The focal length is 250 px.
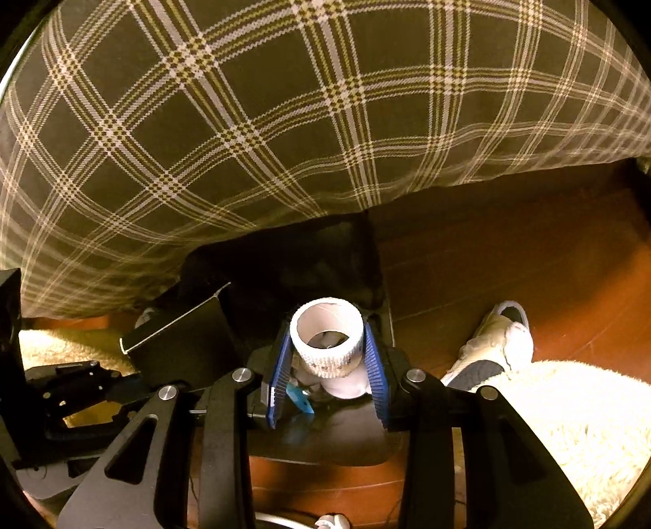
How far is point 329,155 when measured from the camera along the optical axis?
10.1 centimetres

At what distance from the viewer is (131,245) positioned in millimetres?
117

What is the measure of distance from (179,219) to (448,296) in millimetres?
366

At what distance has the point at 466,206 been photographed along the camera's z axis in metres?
0.379

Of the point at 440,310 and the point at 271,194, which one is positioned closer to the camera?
the point at 271,194

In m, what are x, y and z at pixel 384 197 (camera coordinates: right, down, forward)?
(0.038, -0.045, 0.151)

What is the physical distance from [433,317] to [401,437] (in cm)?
23.9

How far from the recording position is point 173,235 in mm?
124

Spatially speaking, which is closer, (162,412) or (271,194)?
(162,412)

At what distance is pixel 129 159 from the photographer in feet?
0.220

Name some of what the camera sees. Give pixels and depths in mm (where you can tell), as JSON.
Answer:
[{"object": "white paper cup", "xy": [327, 353], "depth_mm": 100}, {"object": "fluffy cream rug", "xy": [570, 427]}, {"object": "white slipper", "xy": [496, 345], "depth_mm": 266}, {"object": "brown plaid cover", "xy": [285, 122], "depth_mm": 78}, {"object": "bin", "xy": [285, 268]}, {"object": "black carton", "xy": [178, 345]}]

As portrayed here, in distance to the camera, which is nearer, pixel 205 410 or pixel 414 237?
pixel 205 410

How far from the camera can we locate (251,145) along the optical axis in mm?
84

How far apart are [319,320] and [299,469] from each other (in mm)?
400

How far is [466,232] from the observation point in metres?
0.375

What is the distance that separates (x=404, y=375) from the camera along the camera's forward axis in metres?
0.077

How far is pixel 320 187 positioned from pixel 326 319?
6.6 centimetres

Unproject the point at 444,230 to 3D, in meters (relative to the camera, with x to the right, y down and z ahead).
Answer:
(0.201, -0.063, 0.385)
